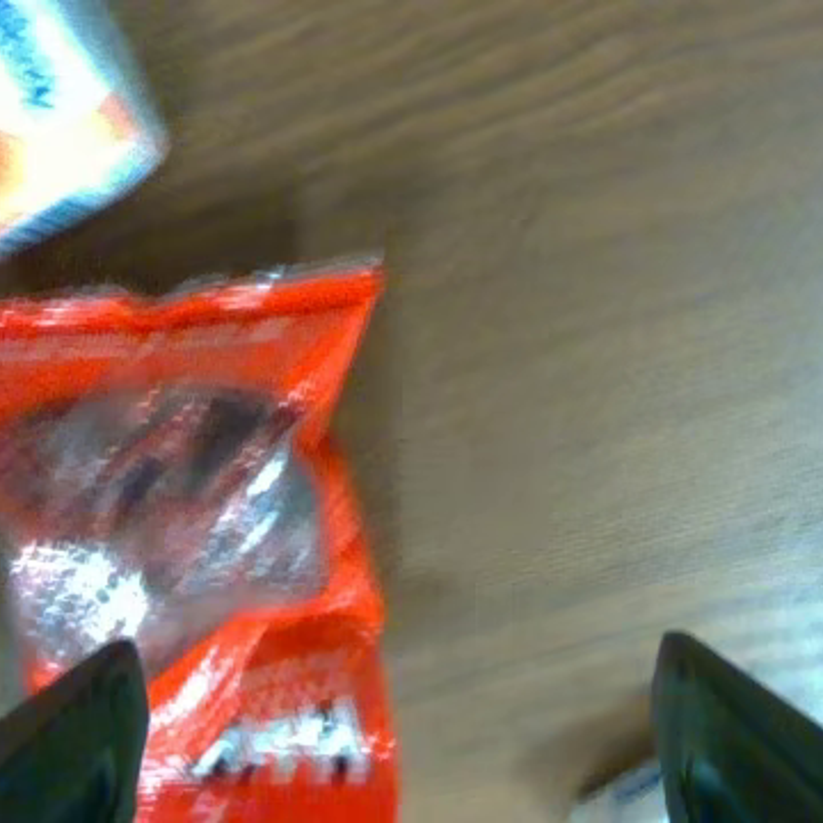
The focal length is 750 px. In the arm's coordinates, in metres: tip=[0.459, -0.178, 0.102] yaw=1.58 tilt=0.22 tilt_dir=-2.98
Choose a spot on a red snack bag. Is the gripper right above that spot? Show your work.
Red snack bag: at (124, 412)
Spot straight below the gripper: (414, 444)
Gap right in the image ≈ -0.062 m
Gap up in the image ≈ 0.017 m
Image right, in the arm's axes = (cos(yaw), sin(yaw)) = (cos(1.58), sin(1.58)) = (-0.009, 1.000)
Image up, in the arm's axes = (-sin(yaw), cos(yaw)) = (-1.000, -0.009)
Move = gap right · image right + gap up · image up = -0.062 · (-0.009, 1.000) + 0.017 · (-1.000, -0.009) = (-0.016, -0.062) m
Target = tip + move = (0.459, -0.178) + (-0.016, -0.062) = (0.443, -0.240) m
Distance to move = √((-0.016)² + (-0.062)²) = 0.064 m
Lined up (within 0.02 m)? 0.064 ≥ 0.02, so no
